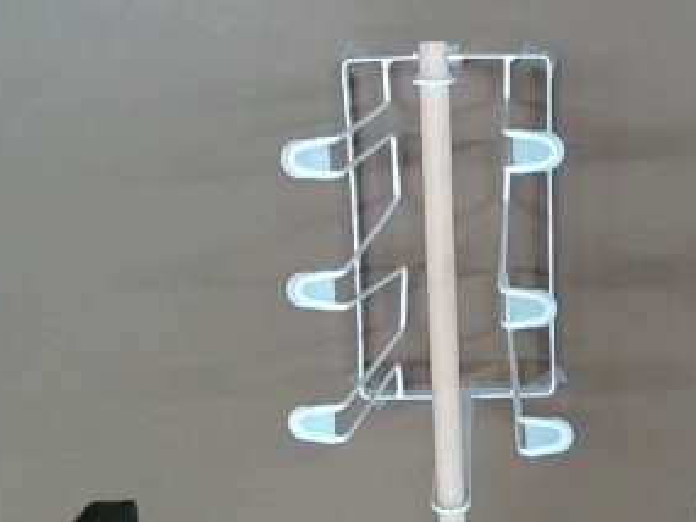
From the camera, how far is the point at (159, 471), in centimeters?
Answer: 70.1 centimetres
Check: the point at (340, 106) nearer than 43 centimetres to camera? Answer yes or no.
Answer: No
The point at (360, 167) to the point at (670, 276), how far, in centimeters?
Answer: 21.9 centimetres
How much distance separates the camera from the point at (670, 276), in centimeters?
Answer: 61.3 centimetres
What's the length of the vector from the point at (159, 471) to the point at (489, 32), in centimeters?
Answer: 38.3 centimetres
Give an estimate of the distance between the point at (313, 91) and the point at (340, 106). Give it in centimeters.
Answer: 2.0 centimetres
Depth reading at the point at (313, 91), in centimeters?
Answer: 61.7 centimetres
